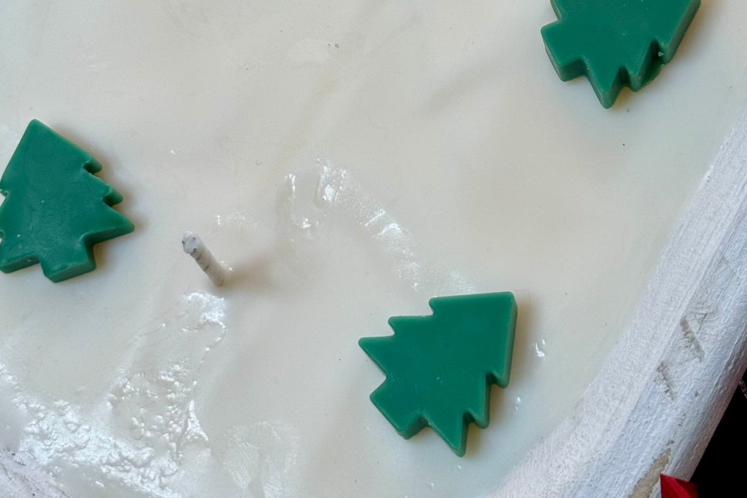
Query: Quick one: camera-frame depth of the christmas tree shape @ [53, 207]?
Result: 0.277 meters
